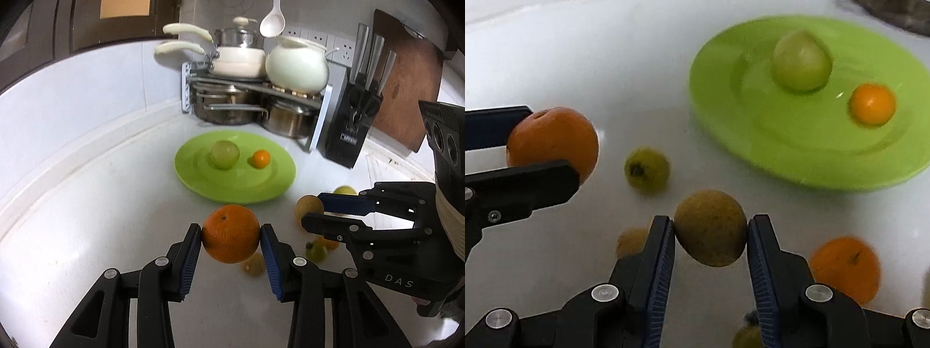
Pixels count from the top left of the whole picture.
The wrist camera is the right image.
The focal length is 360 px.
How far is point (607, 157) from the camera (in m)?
0.253
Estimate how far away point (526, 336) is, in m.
0.063
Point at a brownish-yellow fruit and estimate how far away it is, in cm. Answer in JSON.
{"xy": [712, 226], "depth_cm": 11.4}
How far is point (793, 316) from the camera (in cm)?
7.2
